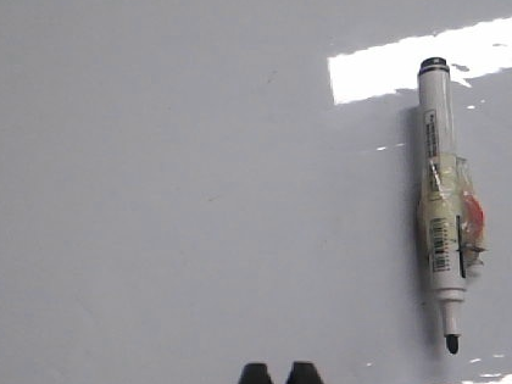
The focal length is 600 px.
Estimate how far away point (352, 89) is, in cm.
31.0
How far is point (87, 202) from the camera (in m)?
0.300
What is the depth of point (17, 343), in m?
0.279
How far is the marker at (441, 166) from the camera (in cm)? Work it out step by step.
Actual size ≈ 12.9 cm
Endpoints: (440, 58), (445, 339)
Size in pixels = √((445 − 440)² + (339 − 58)²) = 281 px
Depth = focal length × actual size / size in pixels = 600 × 12.9 / 281 = 27.5 cm
